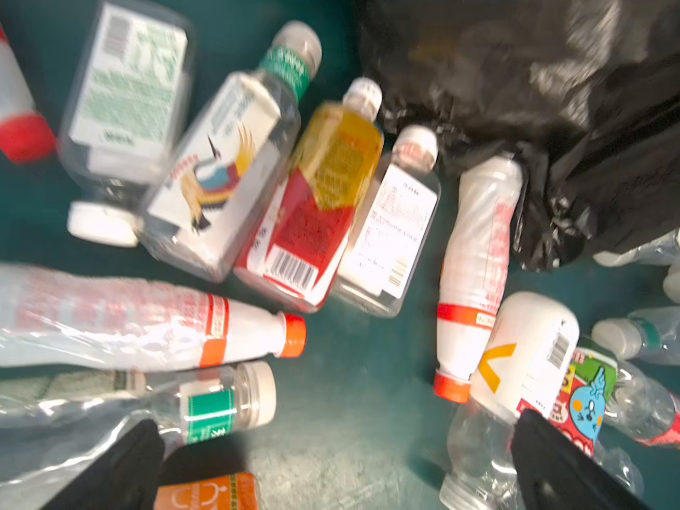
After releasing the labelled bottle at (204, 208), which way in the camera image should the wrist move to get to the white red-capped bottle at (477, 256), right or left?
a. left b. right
b. right

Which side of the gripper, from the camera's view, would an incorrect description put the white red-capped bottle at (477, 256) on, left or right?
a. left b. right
a. left

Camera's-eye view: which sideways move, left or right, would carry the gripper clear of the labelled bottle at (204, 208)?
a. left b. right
b. right

